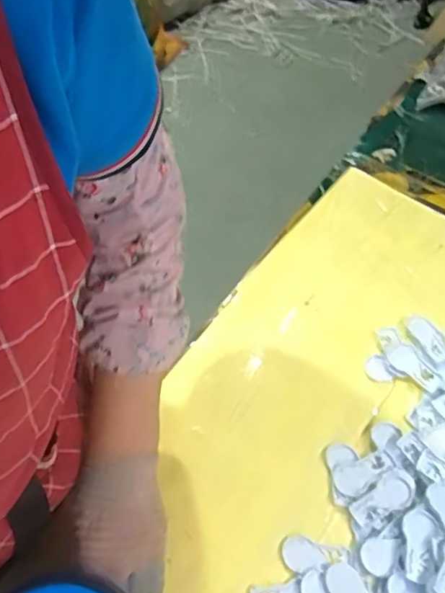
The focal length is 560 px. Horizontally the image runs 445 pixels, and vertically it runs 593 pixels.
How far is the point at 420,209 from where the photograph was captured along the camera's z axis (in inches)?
31.07

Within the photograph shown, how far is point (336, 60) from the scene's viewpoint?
2.228 metres

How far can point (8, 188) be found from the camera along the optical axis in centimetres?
22.2

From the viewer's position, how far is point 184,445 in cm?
56.8

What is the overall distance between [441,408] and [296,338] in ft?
0.567

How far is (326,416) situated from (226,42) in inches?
82.72

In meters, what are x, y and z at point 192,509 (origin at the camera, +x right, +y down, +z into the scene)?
(-0.030, 0.212, 0.526)

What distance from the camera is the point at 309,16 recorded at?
238.4cm

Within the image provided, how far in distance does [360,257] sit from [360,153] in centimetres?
17.9

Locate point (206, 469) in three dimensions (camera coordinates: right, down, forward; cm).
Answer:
(-1.7, 17.9, 55.2)

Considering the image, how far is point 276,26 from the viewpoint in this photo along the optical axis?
2314 millimetres

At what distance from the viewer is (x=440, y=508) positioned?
52.2 cm

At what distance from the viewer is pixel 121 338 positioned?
1.392ft

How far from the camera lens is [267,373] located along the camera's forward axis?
0.626m

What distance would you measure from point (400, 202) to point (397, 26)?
1.877 m

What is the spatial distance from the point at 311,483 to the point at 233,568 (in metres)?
0.116

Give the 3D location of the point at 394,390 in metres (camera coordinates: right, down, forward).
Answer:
(0.187, 0.108, 0.619)

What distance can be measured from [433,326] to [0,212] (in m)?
0.565
